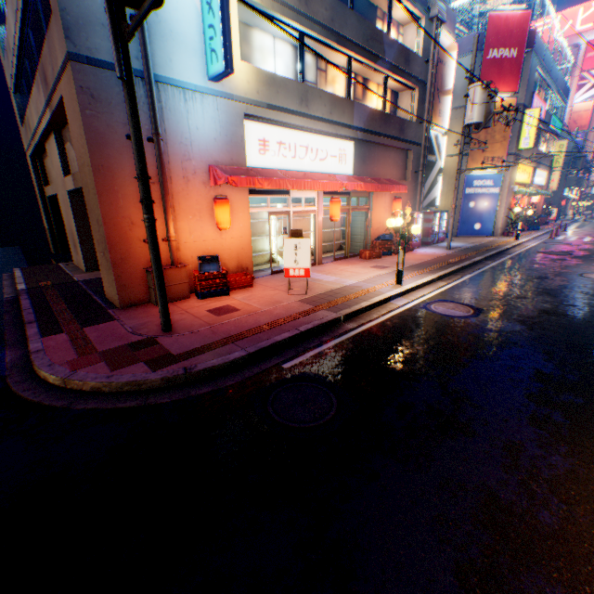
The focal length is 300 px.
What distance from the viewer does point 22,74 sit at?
13320mm

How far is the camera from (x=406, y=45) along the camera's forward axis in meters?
15.7

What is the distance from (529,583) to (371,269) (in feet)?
34.8

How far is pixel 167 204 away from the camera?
314 inches

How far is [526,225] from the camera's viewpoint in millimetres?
28312

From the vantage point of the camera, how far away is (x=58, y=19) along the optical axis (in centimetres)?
632

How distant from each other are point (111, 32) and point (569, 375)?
9.43 metres

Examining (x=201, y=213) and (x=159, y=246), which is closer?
(x=159, y=246)

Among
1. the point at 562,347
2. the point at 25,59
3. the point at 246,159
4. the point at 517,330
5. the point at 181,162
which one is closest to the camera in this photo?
the point at 562,347

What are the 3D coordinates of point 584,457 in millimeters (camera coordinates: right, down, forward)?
(3328, 1855, 3441)

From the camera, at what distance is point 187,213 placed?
28.7 ft

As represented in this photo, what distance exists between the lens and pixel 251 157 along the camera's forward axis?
397 inches

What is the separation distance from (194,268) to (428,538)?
8.48 metres

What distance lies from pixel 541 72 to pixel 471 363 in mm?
27845

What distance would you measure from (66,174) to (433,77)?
18.4 m

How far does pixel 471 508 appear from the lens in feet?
9.49

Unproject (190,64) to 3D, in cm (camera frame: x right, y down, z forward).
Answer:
(-286, -626, 799)

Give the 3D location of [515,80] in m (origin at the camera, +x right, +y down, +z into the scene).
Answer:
(14.25, -14.13, 19.36)

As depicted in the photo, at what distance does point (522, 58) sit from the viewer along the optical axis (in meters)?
19.0

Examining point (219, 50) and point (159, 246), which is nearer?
point (159, 246)

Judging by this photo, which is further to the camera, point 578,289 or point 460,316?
point 578,289

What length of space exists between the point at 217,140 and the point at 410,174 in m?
12.3

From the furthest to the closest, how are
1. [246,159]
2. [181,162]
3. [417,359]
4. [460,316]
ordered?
[246,159]
[181,162]
[460,316]
[417,359]
